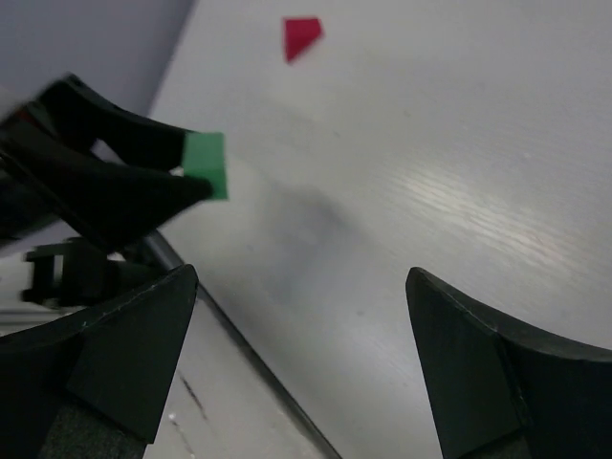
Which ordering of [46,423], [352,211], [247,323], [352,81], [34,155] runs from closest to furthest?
[46,423], [34,155], [352,211], [352,81], [247,323]

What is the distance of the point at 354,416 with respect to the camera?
32.1 cm

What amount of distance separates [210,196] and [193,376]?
0.967 feet

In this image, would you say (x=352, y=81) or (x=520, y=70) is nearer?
(x=520, y=70)

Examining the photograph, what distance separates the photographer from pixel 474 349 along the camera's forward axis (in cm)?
8.4

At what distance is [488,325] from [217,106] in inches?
21.62

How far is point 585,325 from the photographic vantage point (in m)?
0.233

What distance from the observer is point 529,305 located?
254 mm

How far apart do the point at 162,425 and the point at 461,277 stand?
17.07 inches

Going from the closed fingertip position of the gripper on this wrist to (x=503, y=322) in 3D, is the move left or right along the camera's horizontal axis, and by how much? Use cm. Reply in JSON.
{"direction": "right", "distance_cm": 5.1}

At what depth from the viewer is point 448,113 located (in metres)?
0.321

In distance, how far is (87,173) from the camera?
0.753ft

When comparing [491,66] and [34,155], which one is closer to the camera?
[34,155]

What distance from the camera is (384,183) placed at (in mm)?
348

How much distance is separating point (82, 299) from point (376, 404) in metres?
0.346

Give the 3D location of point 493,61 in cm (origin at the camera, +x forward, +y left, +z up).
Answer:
(30.4, -14.7, 13.5)

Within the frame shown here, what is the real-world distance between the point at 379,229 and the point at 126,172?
0.210m

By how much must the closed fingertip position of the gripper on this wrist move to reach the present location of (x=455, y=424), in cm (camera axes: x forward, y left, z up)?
(-5.3, -4.2, -3.2)

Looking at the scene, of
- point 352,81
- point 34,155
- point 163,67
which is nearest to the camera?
point 34,155

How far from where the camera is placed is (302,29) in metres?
0.436

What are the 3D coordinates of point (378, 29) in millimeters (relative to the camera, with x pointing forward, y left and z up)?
(390, -67, 207)

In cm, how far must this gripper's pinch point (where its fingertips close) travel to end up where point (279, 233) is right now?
27.6

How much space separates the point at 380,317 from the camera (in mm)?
324

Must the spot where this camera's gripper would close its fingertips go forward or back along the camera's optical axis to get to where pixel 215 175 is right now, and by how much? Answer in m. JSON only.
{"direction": "forward", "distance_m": 0.119}

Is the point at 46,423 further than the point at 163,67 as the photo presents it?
No

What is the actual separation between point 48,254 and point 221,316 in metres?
0.208

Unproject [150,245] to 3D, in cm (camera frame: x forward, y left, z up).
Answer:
(57.5, 25.2, -2.9)
